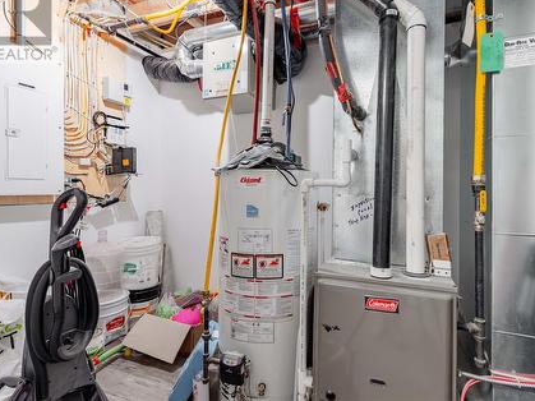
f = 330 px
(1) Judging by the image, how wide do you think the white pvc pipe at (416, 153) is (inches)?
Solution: 2.7
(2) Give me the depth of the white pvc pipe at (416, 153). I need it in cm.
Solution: 123.7
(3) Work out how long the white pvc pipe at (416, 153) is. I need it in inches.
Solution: 36.5
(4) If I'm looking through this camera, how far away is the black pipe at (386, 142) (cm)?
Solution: 128.6
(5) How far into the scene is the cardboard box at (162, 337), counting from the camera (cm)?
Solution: 187.1
